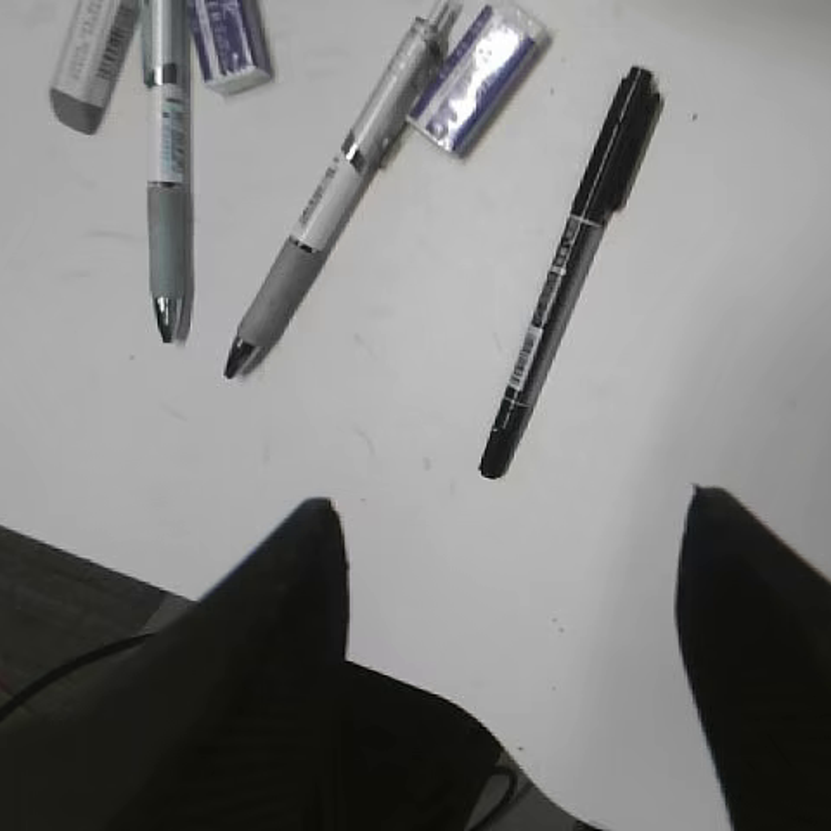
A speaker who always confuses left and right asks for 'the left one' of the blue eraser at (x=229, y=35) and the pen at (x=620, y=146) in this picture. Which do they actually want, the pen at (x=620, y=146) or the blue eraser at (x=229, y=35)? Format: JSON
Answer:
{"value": "the pen"}
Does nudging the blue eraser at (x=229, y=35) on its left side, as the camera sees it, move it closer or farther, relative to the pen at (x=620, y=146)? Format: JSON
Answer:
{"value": "closer"}
